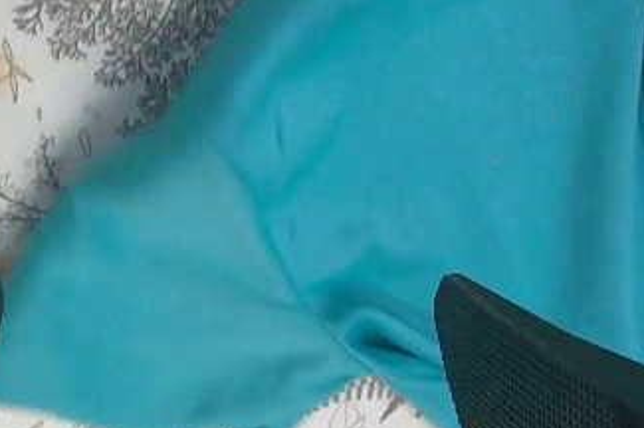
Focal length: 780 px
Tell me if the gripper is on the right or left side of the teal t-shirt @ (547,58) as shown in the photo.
Left.
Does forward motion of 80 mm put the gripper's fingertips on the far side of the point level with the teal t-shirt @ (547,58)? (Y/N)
N.
